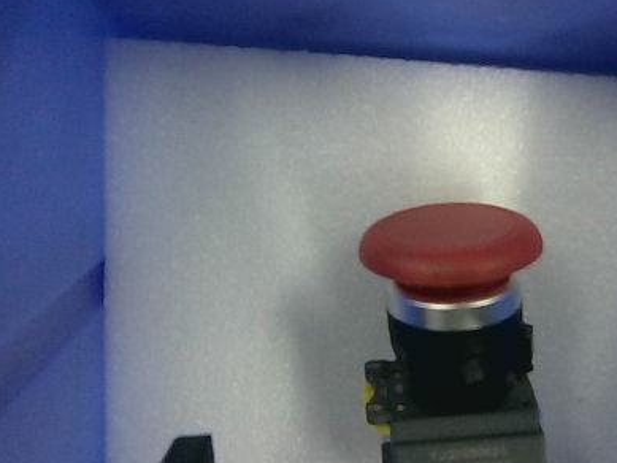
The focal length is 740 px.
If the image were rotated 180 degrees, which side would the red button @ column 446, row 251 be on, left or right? Left.
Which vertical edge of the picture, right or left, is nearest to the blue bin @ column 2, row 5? Left.
